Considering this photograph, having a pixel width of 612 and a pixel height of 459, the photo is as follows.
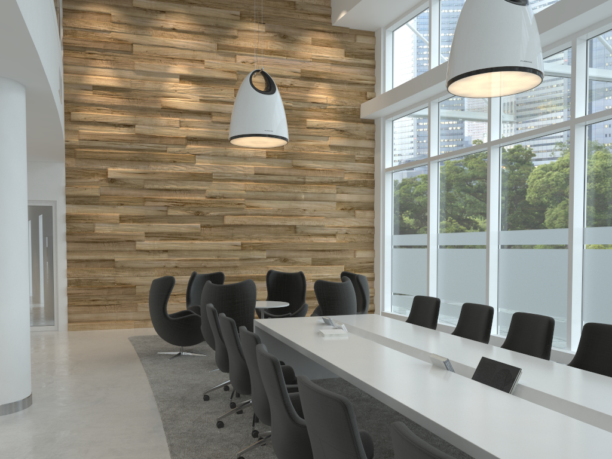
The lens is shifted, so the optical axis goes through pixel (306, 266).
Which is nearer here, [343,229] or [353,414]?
[353,414]

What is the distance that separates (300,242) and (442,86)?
4.05m

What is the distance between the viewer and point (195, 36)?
10.3m

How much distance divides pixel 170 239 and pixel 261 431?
6556mm

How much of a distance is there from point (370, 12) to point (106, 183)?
240 inches

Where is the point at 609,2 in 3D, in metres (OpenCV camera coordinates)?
(3.40, -2.96, 5.93)

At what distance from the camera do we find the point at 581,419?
2.68 meters

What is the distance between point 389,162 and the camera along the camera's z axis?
11.2 m

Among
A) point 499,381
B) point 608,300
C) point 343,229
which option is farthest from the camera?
point 343,229

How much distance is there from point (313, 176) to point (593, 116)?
560cm

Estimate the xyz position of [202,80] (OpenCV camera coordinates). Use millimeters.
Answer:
(-2013, -3628, 10347)

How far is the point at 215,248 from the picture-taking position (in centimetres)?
1050

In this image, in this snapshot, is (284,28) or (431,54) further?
(284,28)

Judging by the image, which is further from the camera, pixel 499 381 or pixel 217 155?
pixel 217 155

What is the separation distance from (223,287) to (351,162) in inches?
229

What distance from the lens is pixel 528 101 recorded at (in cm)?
778

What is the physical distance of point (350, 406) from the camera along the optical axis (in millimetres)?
2040

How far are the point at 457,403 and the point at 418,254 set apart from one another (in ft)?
25.8

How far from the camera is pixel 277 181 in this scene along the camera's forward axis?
10.8 metres

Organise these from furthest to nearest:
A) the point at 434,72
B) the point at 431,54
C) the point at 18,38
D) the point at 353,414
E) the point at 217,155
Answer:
the point at 217,155 > the point at 431,54 > the point at 434,72 > the point at 18,38 > the point at 353,414

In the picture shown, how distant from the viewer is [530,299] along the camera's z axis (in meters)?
7.79

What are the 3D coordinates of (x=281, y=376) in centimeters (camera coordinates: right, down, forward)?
(-13, 58, 280)

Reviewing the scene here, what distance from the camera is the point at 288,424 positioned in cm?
281
